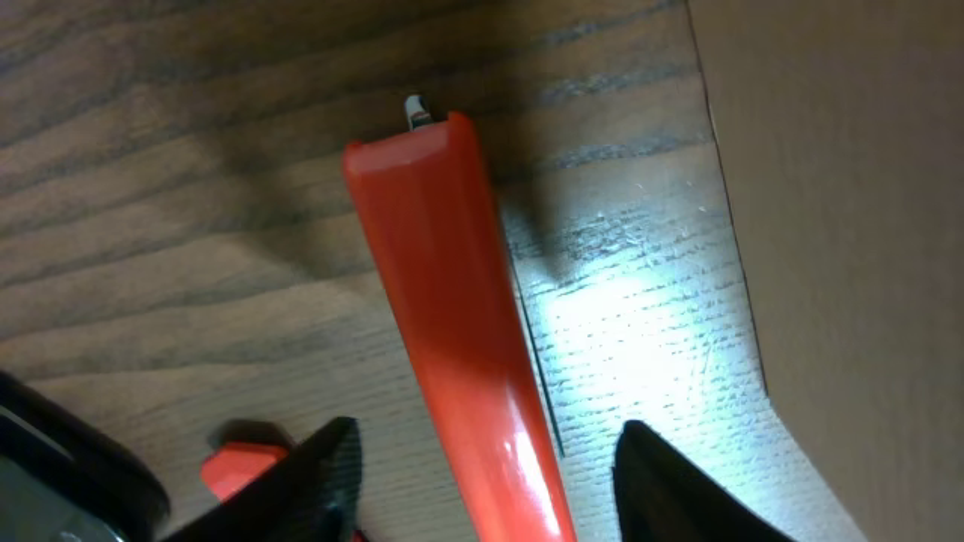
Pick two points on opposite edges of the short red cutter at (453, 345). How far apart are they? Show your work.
Physical size ≈ 2.0 cm
Endpoints: (410, 358), (520, 325)
Size in the image = sqrt((520 - 410)^2 + (358 - 325)^2) = 115 px
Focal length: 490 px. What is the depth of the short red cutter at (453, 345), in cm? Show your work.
Distance = focal length * physical size / size in the image = 490 * 2.0 / 115 = 8.5 cm
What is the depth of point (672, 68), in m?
0.096
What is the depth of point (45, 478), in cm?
12.8
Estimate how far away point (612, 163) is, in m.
0.104
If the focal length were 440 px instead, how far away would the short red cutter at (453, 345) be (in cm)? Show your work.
Distance = focal length * physical size / size in the image = 440 * 2.0 / 115 = 7.7 cm
